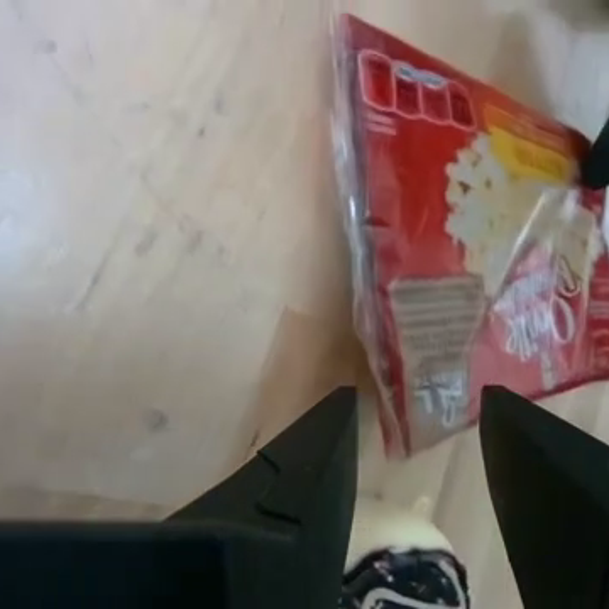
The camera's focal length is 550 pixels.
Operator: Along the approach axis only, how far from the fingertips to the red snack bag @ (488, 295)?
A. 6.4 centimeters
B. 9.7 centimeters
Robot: A
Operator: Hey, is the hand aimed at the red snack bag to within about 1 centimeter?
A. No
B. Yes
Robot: A
